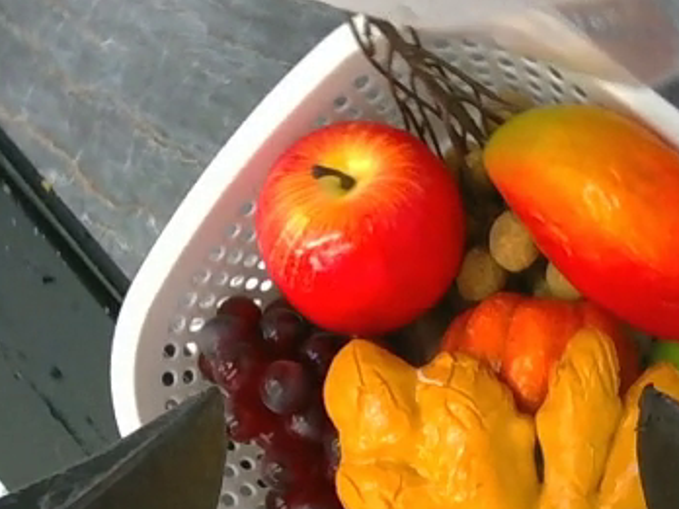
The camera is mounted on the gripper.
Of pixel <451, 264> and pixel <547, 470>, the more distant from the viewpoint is pixel <451, 264>.
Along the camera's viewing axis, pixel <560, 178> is 24.8 centimetres out.
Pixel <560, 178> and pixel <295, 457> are 15.1 centimetres apart.
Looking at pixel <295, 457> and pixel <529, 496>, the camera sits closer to pixel <529, 496>.
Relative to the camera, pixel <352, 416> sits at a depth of 26.6 centimetres.
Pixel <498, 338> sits 27.6 centimetres from the camera.
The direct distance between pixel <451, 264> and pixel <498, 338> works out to 3.4 centimetres.
